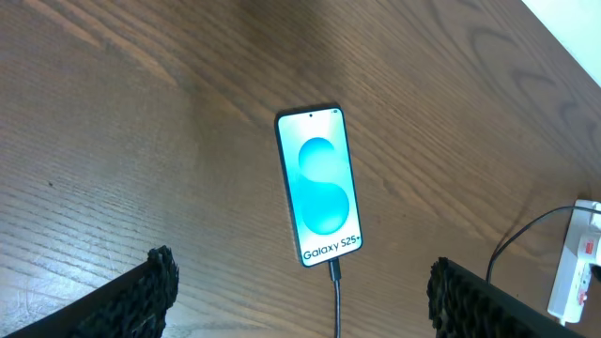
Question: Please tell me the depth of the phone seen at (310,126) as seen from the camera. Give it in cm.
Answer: 30.5 centimetres.

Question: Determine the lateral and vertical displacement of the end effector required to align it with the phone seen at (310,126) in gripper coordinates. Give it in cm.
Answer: 0.8 centimetres right; 2.3 centimetres down.

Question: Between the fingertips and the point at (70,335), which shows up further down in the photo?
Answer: The point at (70,335).

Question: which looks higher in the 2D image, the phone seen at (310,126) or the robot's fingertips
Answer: The phone seen at (310,126).

